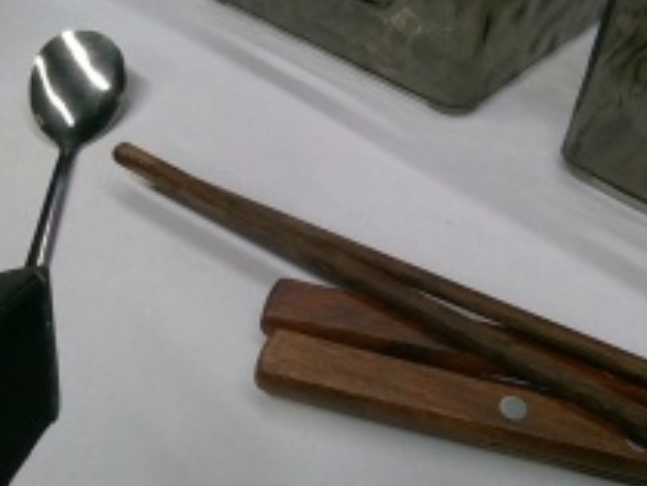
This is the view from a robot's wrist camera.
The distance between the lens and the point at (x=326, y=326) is 17 cm.
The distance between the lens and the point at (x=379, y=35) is 25 cm.
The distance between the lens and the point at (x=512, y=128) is 24 cm.
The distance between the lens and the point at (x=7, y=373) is 8 cm.
